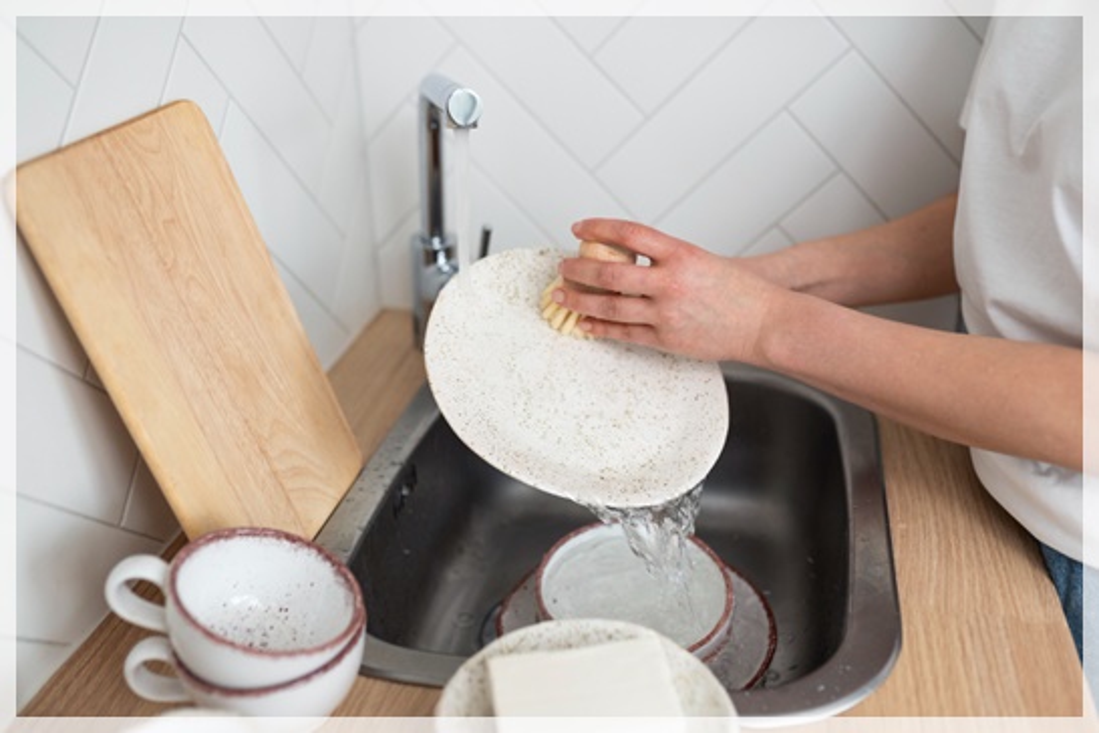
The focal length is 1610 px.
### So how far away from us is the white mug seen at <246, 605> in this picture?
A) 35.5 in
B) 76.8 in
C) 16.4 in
A

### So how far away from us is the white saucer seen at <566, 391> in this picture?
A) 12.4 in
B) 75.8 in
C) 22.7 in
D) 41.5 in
D

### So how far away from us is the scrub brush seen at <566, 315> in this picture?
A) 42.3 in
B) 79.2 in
A

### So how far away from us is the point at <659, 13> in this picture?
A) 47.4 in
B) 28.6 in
A

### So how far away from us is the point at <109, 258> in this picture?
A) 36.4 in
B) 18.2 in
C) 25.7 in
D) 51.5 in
A

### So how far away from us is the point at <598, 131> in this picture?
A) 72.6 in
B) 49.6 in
B

